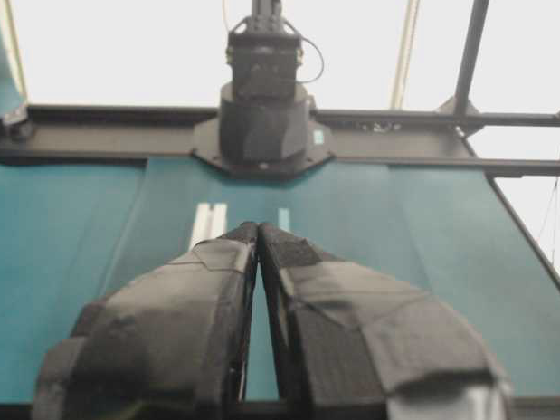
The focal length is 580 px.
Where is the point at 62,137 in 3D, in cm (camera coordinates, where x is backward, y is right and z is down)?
(-82.2, -31.3, -10.5)

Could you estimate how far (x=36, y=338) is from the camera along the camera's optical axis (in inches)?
19.29

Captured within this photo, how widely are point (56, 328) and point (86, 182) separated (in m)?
0.274

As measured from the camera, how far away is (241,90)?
72.7 centimetres

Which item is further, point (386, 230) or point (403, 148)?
point (403, 148)

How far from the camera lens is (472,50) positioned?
35.15 inches

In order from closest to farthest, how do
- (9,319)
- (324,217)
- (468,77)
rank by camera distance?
(9,319) → (324,217) → (468,77)

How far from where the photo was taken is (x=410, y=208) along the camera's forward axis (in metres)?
0.702

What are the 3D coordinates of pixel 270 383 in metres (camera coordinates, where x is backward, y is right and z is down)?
(-0.447, -0.008, 0.134)

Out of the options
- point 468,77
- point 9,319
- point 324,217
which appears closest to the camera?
point 9,319

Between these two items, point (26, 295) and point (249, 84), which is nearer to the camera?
point (26, 295)

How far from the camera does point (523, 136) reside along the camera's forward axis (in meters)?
0.908

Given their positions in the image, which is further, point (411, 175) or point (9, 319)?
point (411, 175)

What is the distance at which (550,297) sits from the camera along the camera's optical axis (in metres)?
0.565

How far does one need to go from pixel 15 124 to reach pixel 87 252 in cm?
31.8

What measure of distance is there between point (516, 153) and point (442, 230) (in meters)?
0.273

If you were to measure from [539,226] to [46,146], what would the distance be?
25.85 inches

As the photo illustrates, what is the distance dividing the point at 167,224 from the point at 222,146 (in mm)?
165

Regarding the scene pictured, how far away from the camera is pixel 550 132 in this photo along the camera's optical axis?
3.036 ft

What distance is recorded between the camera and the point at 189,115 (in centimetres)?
87.4

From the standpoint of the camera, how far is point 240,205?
0.689 meters

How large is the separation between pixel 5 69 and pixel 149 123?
0.215 metres

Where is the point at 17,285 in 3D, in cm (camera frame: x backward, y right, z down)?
(-55.2, -25.4, 7.3)
